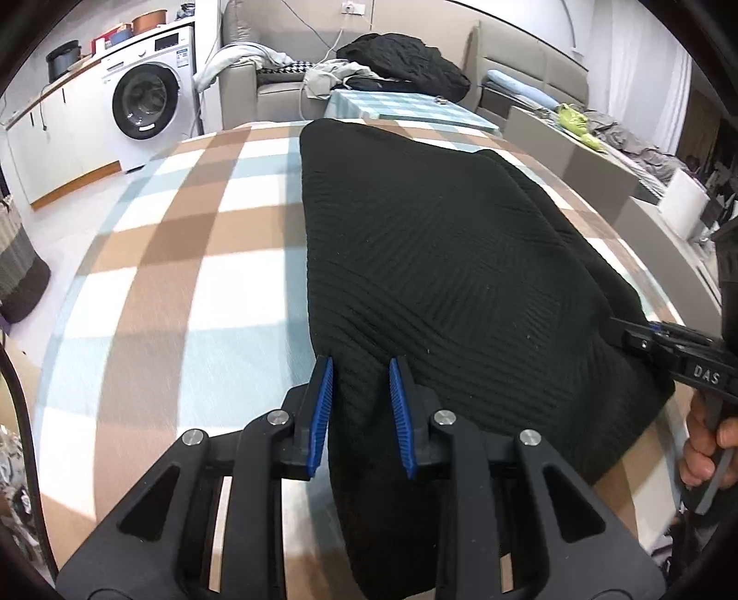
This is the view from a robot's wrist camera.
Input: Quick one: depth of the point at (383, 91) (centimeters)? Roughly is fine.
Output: 137 centimetres.
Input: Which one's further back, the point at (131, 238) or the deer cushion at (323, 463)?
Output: I can't find the deer cushion in this picture.
